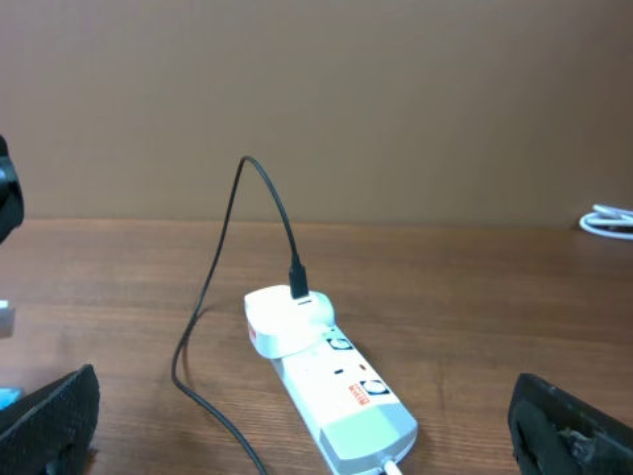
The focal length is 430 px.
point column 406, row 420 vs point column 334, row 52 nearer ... point column 406, row 420
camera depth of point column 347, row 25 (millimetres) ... 533
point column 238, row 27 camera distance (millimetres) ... 543
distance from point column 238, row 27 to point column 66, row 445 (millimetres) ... 558
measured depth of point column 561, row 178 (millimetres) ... 599
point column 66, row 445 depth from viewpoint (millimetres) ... 82
